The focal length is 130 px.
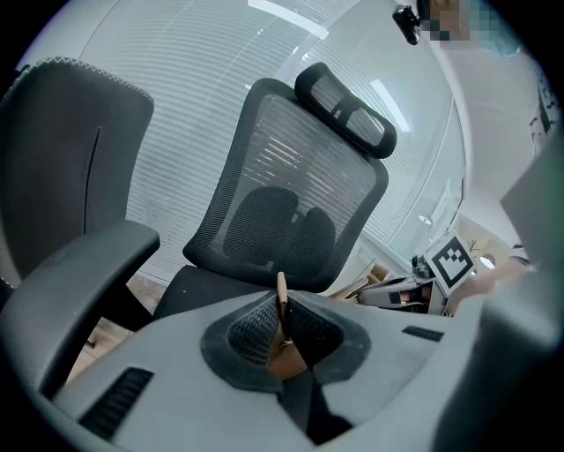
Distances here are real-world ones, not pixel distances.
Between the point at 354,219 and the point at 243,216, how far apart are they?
34.2cm

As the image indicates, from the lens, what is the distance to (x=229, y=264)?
0.347 meters

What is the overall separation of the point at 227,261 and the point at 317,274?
10.98 inches

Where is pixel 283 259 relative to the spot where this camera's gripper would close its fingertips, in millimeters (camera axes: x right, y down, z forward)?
(-4, 45, 265)

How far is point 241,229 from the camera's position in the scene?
1.020 ft

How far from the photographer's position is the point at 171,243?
1.613 ft

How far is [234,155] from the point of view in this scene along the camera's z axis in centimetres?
26.9

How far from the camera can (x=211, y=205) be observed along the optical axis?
26.8 cm

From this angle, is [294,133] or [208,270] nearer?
[294,133]

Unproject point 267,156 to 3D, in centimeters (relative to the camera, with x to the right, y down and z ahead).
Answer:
(-3.5, -16.5, 29.7)

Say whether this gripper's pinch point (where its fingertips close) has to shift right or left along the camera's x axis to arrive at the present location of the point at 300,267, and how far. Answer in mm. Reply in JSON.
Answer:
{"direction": "right", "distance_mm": 50}

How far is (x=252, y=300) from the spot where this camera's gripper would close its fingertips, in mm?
37

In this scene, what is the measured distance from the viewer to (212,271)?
35.7 centimetres

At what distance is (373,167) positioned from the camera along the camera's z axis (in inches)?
15.18

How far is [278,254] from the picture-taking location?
1.201 ft

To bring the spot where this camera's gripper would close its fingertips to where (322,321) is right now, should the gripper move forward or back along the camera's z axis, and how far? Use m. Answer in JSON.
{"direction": "back", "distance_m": 0.041}

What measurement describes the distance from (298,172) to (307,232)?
0.534 ft

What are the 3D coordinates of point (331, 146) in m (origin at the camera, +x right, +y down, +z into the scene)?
(0.145, -0.229, 0.341)

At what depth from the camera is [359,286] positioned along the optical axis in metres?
0.247

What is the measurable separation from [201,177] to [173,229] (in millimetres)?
263

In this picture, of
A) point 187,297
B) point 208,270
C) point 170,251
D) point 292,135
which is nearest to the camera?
point 187,297

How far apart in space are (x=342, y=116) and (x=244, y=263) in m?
0.519

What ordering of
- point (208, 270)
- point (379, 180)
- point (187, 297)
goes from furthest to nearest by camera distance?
point (379, 180) → point (208, 270) → point (187, 297)

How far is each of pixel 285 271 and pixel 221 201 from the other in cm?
26.7

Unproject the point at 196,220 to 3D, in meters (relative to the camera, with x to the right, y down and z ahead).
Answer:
(-0.341, -0.021, 0.477)

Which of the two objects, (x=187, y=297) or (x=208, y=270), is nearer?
(x=187, y=297)
